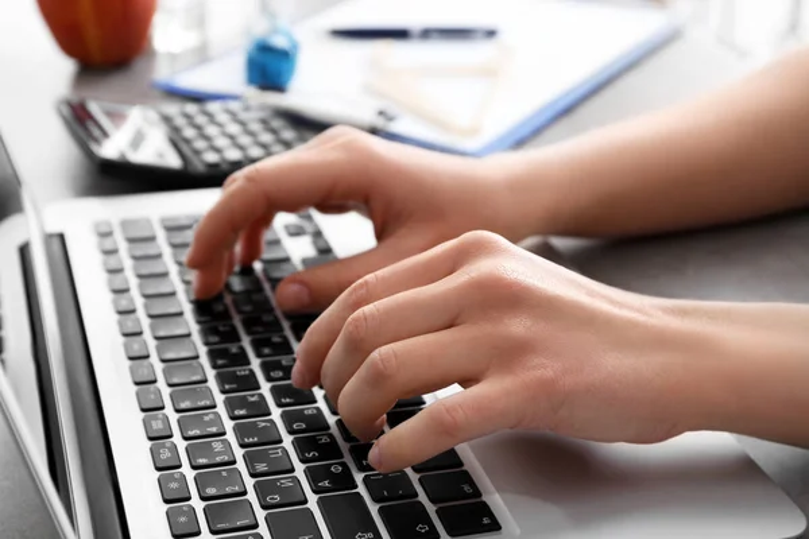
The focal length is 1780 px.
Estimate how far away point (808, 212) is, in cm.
63.8
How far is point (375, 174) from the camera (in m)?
0.58
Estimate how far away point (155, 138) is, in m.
0.66
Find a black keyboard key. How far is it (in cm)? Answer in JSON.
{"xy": [390, 487], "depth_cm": 48.0}
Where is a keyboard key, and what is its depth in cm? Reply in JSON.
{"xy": [231, 516], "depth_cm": 46.8}
